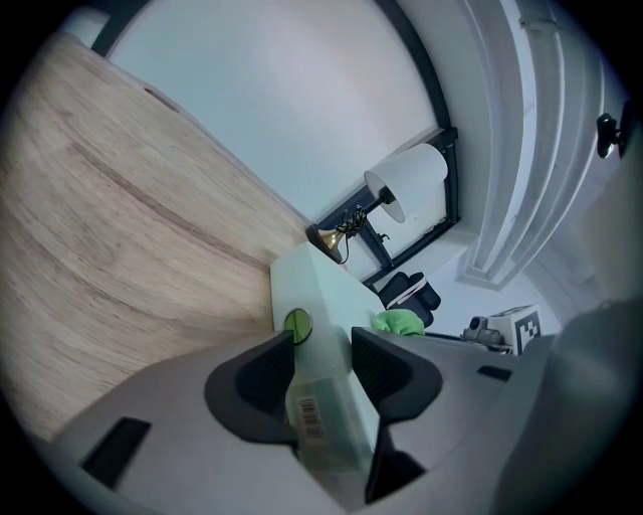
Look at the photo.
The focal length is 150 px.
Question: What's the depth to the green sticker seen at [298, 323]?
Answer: Approx. 4.3 inches.

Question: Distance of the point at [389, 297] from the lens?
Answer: Approx. 45.6 inches.

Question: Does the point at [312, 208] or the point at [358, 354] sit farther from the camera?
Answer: The point at [312, 208].

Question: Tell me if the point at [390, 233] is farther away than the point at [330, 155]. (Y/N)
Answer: Y.

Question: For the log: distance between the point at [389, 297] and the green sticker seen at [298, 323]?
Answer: Approx. 48.3 inches.

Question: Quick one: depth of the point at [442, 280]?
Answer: Approx. 52.0 inches.

